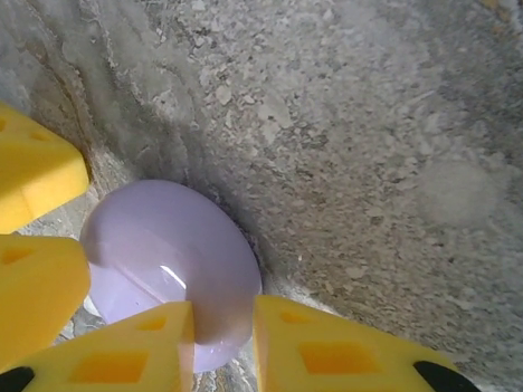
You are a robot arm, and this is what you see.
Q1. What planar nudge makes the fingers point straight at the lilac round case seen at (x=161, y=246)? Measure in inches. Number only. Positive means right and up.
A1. (-0.5, 0.5)

